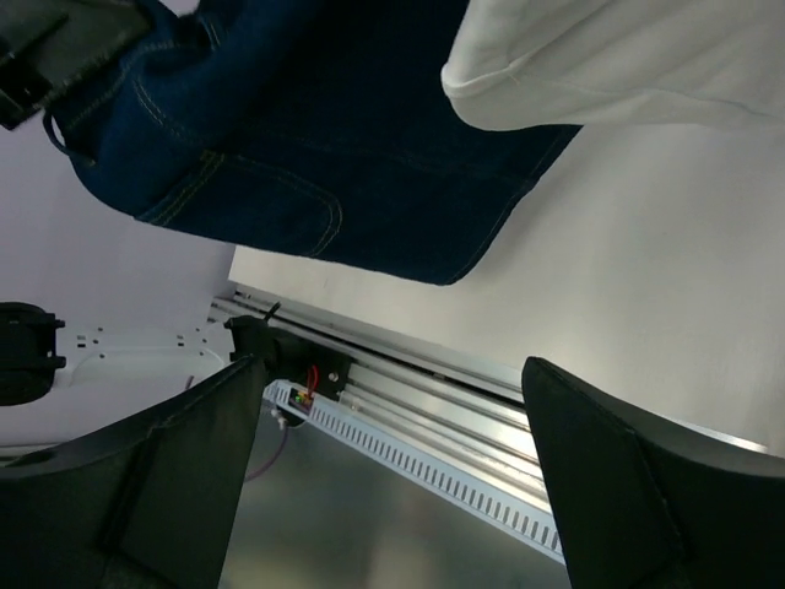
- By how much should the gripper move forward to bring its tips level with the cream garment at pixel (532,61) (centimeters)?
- 10.5 cm
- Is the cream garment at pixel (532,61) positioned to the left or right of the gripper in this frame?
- right
